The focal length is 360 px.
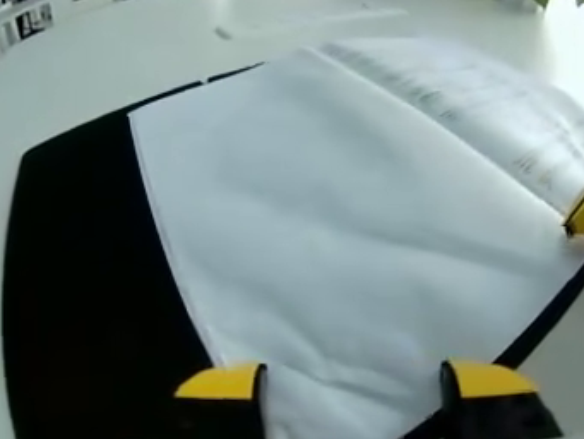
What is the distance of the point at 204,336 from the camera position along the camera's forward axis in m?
0.141

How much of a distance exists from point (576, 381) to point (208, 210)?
198mm

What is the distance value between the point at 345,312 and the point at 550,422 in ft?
0.310

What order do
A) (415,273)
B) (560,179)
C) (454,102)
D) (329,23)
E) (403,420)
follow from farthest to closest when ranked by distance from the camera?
(329,23)
(454,102)
(560,179)
(415,273)
(403,420)

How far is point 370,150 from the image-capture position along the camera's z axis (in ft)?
0.693

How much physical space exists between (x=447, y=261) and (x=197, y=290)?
0.373ft

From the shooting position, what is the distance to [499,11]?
55.9cm

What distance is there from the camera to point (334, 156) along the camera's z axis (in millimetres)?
210

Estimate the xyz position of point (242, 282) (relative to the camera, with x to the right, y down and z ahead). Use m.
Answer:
(-0.022, 0.028, 0.158)

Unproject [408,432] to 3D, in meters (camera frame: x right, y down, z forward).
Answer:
(0.038, 0.077, 0.108)

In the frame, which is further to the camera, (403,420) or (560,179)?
(560,179)

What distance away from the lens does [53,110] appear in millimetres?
308

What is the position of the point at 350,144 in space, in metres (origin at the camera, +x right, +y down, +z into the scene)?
(0.035, -0.046, 0.216)

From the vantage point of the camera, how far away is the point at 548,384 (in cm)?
11.0

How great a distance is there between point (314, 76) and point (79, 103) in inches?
9.43

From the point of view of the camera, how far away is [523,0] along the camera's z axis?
0.590 m

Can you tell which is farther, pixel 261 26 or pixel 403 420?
pixel 261 26

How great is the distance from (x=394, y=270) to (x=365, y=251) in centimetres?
1.6

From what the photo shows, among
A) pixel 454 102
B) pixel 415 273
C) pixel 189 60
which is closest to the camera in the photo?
pixel 415 273

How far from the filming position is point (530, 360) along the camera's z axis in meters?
0.119

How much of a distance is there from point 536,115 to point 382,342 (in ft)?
0.752

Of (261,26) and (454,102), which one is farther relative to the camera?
(261,26)

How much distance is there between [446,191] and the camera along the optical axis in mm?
182
